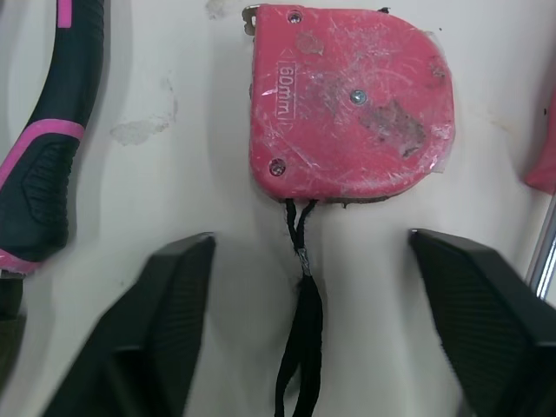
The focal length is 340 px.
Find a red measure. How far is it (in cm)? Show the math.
Location: (347, 104)
Opposite edges: (250, 100), (454, 109)
Apparent span = sqrt((454 - 250)^2 + (109 - 100)^2) = 204 px
Actual span ≈ 5.9 cm
Distance = focal length * actual span / apparent span = 340 * 5.9 / 204 = 9.8 cm
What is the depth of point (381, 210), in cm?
10.6
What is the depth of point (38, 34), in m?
0.122
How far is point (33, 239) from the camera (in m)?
0.094
